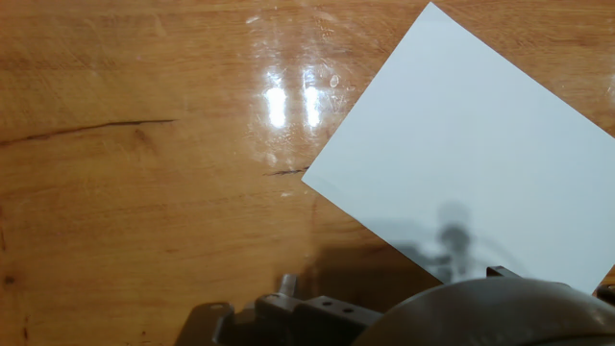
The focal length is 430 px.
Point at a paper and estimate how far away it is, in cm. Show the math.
Location: (464, 163)
Opposite edges: (424, 266), (550, 93)
Size in the image = sqrt((550 - 424)^2 + (266 - 93)^2) = 214 px
True size ≈ 20.8 cm
Depth = focal length * true size / size in the image = 430 * 20.8 / 214 = 41.8 cm
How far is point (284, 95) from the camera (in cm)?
42.6
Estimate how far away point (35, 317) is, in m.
0.434
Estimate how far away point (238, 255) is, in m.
0.431
